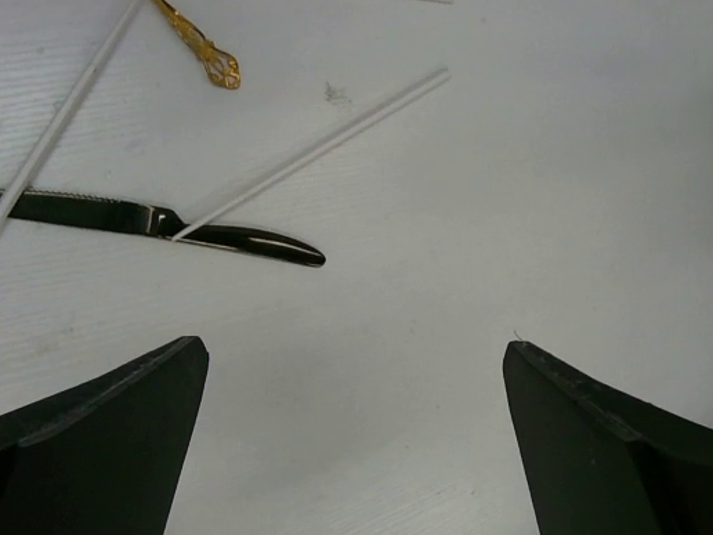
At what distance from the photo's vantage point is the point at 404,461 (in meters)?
0.416

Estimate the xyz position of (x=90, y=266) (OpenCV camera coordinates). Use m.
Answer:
(-0.154, -0.001, 0.317)

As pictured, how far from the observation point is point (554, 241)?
0.463 m

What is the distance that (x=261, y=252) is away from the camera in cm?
35.5

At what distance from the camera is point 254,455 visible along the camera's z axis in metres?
0.366

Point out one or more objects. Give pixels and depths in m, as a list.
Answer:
- black-handled knife [107, 210]: 0.317 m
- pale chopstick [312, 151]: 0.368 m

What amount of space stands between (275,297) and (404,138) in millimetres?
148

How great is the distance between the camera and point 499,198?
1.428 feet

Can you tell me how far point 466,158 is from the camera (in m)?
0.419

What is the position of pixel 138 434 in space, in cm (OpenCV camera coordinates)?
(-4.4, 3.4, 11.0)

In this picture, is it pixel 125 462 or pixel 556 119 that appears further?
pixel 556 119

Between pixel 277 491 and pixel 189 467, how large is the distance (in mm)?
64

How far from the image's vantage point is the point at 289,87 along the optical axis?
358 mm

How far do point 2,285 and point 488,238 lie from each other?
331 mm

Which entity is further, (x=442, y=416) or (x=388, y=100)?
(x=442, y=416)

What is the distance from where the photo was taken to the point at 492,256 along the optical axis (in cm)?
43.6

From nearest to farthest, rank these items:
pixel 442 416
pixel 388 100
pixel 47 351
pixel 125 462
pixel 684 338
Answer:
pixel 125 462 → pixel 47 351 → pixel 388 100 → pixel 442 416 → pixel 684 338

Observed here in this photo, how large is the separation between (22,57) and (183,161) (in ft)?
0.312
